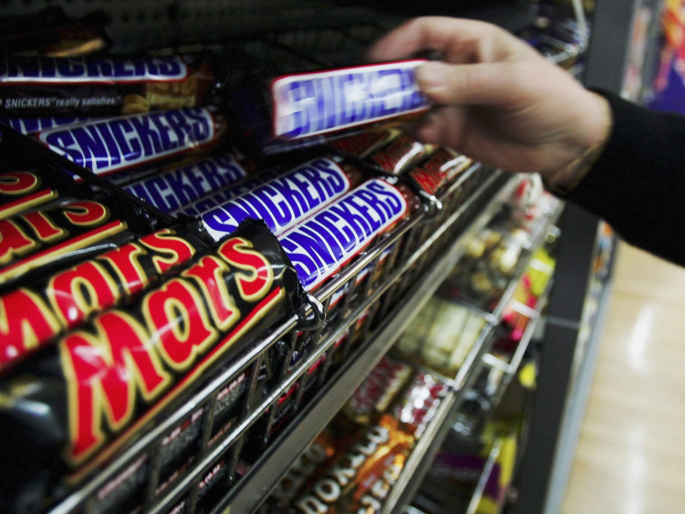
> In this image, is the packaged snack located at column 326, row 104 narrower than 95 mm? Write 1 for yes and 0 for no.
1
> So how far away from us is the packaged snack located at column 326, row 104 in this picture? Use mm. Roughly is fine.
402 mm.
